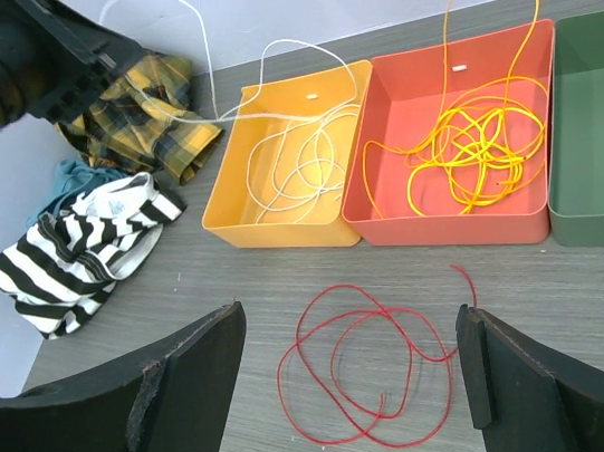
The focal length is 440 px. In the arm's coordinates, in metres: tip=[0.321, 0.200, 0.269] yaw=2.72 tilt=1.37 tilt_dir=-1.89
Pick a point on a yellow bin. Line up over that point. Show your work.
Yellow bin: at (276, 198)
Going straight down, the gripper lands at: (490, 418)
Gap right in the image ≈ -0.223 m
Gap up in the image ≈ 0.273 m
Image right, in the arm's axes = (cos(yaw), sin(yaw)) = (cos(2.72), sin(2.72)) = (-0.912, 0.409)
Image up, in the arm's axes = (-sin(yaw), cos(yaw)) = (-0.409, -0.912)
Move = gap right × image right + gap up × image up = -0.223 × (-0.912, 0.409) + 0.273 × (-0.409, -0.912) = (0.092, -0.340) m
Target = tip + move = (0.321, 0.200) + (0.092, -0.340) = (0.413, -0.140) m
Distance to move = √(0.092² + (-0.340)²) = 0.352 m
Already lined up (within 0.02 m)? 0.352 ≥ 0.02, so no
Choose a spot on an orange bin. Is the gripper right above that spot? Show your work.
Orange bin: at (403, 99)
Going straight down, the gripper lands at: (490, 418)
Gap right in the image ≈ -0.050 m
Gap up in the image ≈ 0.361 m
Image right, in the arm's axes = (cos(yaw), sin(yaw)) = (cos(2.72), sin(2.72)) = (-0.912, 0.409)
Image up, in the arm's axes = (-sin(yaw), cos(yaw)) = (-0.409, -0.912)
Move = gap right × image right + gap up × image up = -0.050 × (-0.912, 0.409) + 0.361 × (-0.409, -0.912) = (-0.102, -0.350) m
Target = tip + move = (0.321, 0.200) + (-0.102, -0.350) = (0.219, -0.150) m
Distance to move = √((-0.102)² + (-0.350)²) = 0.365 m
Lined up (within 0.02 m)? 0.365 ≥ 0.02, so no
